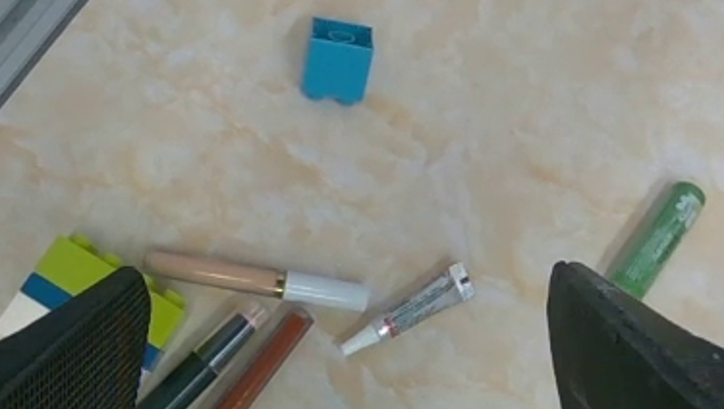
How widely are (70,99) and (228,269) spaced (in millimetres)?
116

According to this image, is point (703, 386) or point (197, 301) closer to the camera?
point (703, 386)

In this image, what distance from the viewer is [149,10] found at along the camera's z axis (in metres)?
0.422

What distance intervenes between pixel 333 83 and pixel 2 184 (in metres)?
0.164

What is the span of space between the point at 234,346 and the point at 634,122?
23.9 centimetres

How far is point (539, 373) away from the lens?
1.335ft

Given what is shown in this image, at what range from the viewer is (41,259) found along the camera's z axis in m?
0.385

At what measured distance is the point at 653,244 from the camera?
1.369 feet

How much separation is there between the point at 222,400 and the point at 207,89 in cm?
15.2

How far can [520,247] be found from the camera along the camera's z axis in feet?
1.380

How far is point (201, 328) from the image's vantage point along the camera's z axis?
0.389m

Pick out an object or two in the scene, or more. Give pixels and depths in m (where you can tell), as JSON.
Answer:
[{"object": "green-blue-white block", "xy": [78, 280]}, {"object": "green tube", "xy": [661, 240], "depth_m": 0.417}, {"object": "small white tube", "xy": [410, 309], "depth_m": 0.398}, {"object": "blue block", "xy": [334, 60], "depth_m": 0.402}, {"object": "white cap", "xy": [327, 292], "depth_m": 0.388}, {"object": "brown stick", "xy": [261, 369], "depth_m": 0.378}]

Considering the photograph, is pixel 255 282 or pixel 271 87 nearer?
pixel 255 282

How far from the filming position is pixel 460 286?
0.403 meters

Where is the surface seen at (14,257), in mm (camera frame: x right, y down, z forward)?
(-161, 24, 384)

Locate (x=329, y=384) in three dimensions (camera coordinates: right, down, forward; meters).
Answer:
(-0.016, 0.084, 0.391)

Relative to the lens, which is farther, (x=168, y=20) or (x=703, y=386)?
(x=168, y=20)

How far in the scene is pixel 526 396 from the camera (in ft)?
1.323
